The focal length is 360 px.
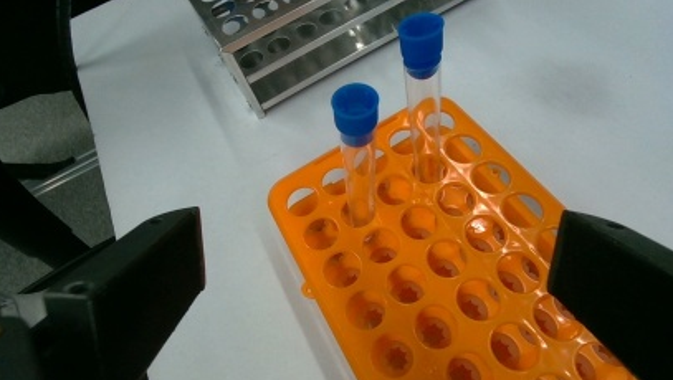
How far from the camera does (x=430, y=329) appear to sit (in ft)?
0.527

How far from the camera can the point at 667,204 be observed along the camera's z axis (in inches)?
8.19

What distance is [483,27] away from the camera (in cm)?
30.4

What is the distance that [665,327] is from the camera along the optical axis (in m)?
0.062

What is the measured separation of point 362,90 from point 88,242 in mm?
1253

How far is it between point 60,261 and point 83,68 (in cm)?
30.4

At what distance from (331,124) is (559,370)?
210 mm

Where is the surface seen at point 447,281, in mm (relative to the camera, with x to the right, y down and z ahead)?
(51, 42, 164)

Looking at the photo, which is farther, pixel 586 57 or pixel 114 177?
pixel 114 177

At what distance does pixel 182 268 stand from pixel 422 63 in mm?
106

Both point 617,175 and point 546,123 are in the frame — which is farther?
point 546,123

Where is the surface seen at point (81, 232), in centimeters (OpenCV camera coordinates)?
(-79.4, 13.2, 111.7)

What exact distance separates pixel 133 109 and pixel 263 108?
0.137 meters

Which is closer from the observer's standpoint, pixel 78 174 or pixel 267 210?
pixel 267 210

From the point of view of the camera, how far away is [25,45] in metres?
1.073

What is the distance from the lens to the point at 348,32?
11.64 inches

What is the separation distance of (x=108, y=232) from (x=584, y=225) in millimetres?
1276

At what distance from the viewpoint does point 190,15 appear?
1.281 ft

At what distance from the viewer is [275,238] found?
245 mm

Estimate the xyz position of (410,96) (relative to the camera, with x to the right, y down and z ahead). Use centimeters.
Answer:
(3.1, -3.9, 15.1)

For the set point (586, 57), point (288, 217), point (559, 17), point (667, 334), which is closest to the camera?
point (667, 334)

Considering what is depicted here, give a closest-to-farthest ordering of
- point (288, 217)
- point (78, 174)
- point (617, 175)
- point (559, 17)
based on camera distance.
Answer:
1. point (288, 217)
2. point (617, 175)
3. point (559, 17)
4. point (78, 174)

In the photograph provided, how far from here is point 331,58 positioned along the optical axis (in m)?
0.298
